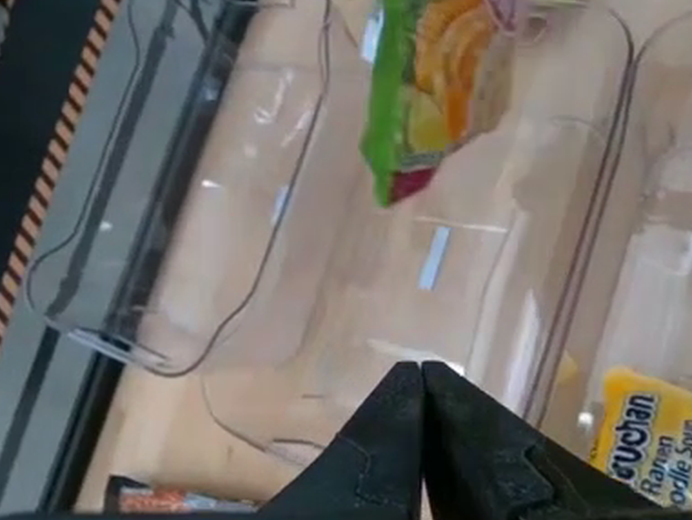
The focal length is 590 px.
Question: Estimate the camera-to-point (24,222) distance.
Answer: 187.9 centimetres

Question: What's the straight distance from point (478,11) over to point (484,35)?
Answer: 0.7 centimetres

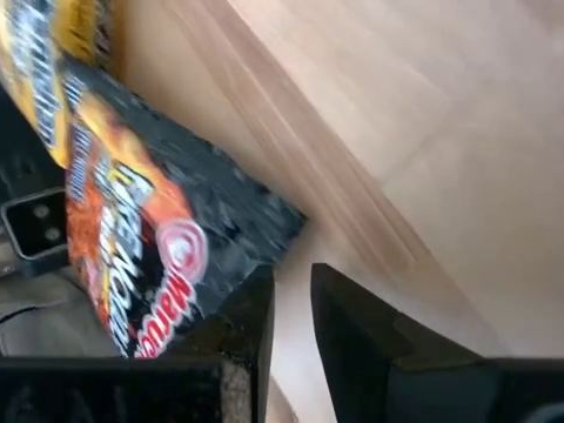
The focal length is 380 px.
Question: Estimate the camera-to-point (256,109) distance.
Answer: 12.1 centimetres

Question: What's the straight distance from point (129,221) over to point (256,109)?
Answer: 7.1 centimetres

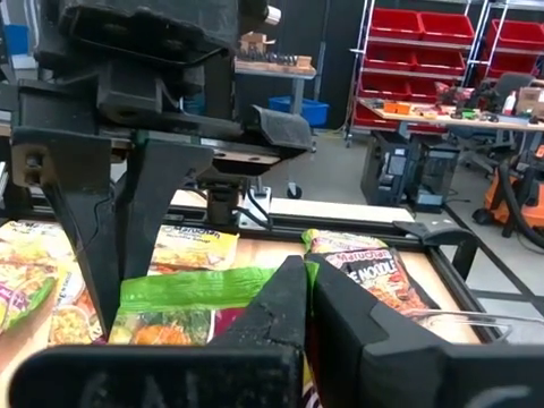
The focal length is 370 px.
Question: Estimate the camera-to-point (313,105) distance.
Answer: 354.4 centimetres

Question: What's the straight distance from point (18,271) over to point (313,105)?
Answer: 333.4 centimetres

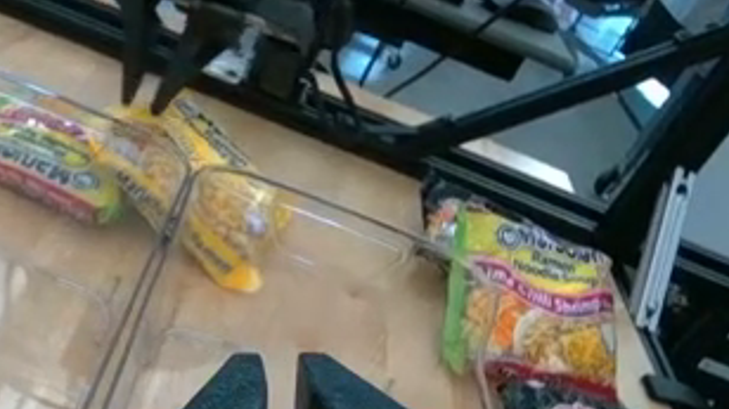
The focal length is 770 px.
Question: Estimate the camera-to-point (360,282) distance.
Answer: 56.9 centimetres

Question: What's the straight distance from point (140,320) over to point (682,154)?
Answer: 52.3 centimetres

